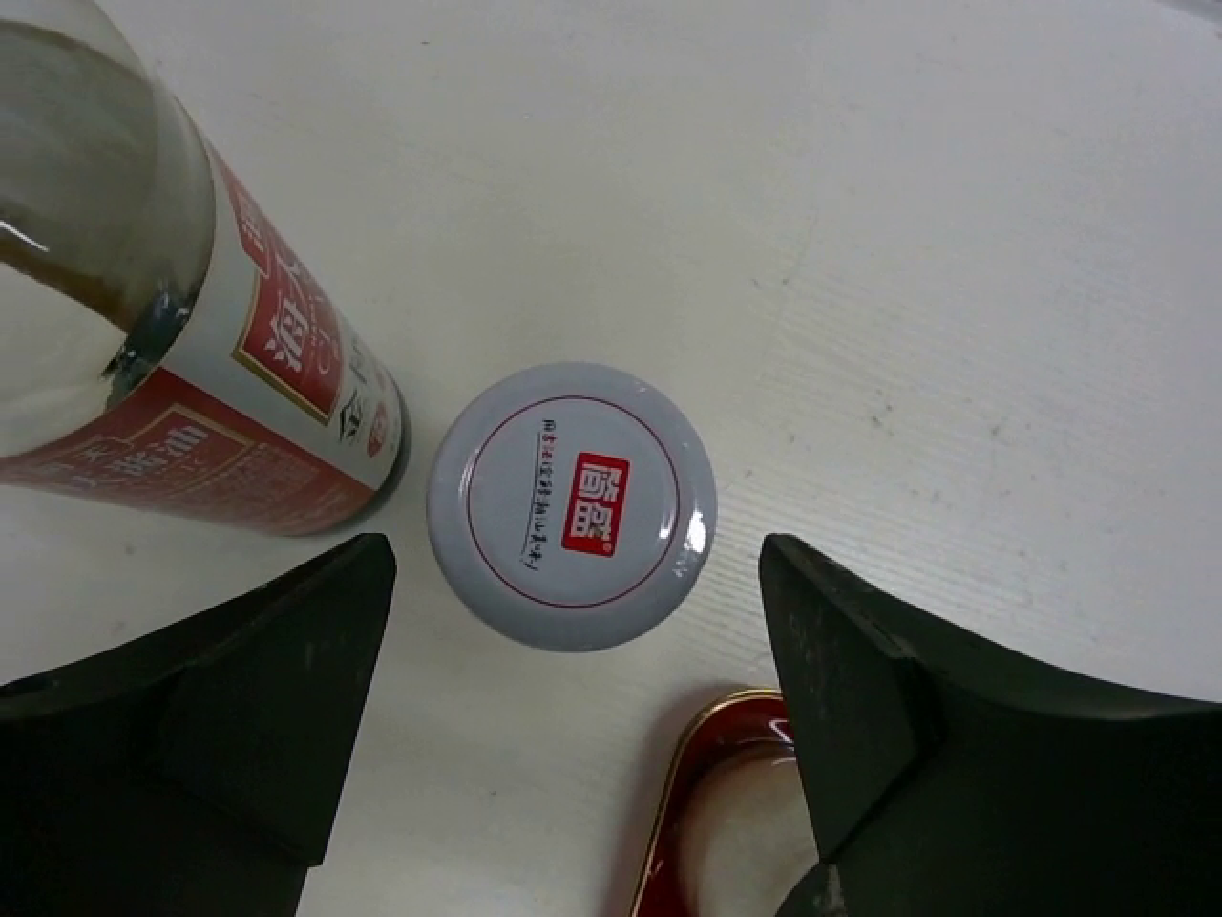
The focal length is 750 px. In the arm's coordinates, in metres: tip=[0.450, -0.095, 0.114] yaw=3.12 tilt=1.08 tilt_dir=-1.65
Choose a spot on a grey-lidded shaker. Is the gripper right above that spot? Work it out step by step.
Grey-lidded shaker: pixel (569, 509)
Spot straight below the gripper: (571, 554)
Gap right in the image ≈ 0.000 m
Gap up in the image ≈ 0.009 m
Image right, in the arm's axes = (cos(yaw), sin(yaw)) = (cos(3.12), sin(3.12)) = (-1.000, 0.022)
Image up, in the arm's axes = (-sin(yaw), cos(yaw)) = (-0.022, -1.000)
Move = gap right × image right + gap up × image up = 0.000 × (-1.000, 0.022) + 0.009 × (-0.022, -1.000) = (0.000, -0.009) m
Target = tip + move = (0.450, -0.095) + (0.000, -0.009) = (0.450, -0.104) m
Distance to move = √(0.000² + (-0.009)²) = 0.009 m
Lined up (within 0.02 m)? 0.009 < 0.02, so yes
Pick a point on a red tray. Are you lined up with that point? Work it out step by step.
Red tray: pixel (709, 763)
Spot straight below the gripper: (571, 554)
Gap right in the image ≈ 0.050 m
Gap up in the image ≈ -0.057 m
Image right, in the arm's axes = (cos(yaw), sin(yaw)) = (cos(3.12), sin(3.12)) = (-1.000, 0.022)
Image up, in the arm's axes = (-sin(yaw), cos(yaw)) = (-0.022, -1.000)
Move = gap right × image right + gap up × image up = 0.050 × (-1.000, 0.022) + (-0.057) × (-0.022, -1.000) = (-0.049, 0.058) m
Target = tip + move = (0.450, -0.095) + (-0.049, 0.058) = (0.401, -0.037) m
Distance to move = √((-0.049)² + 0.058²) = 0.076 m
Lined up (within 0.02 m)? 0.076 ≥ 0.02, so no
